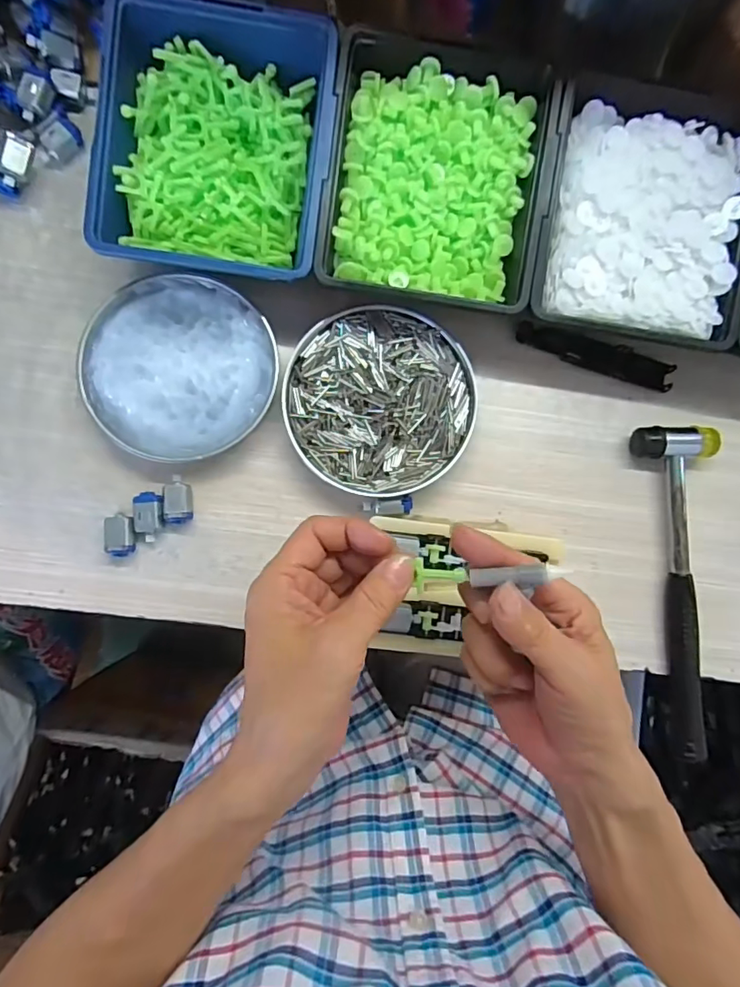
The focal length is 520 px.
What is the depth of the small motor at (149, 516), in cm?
35.9
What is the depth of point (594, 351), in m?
0.39
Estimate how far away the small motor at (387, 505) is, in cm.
37.1
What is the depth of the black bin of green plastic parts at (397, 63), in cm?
35.2
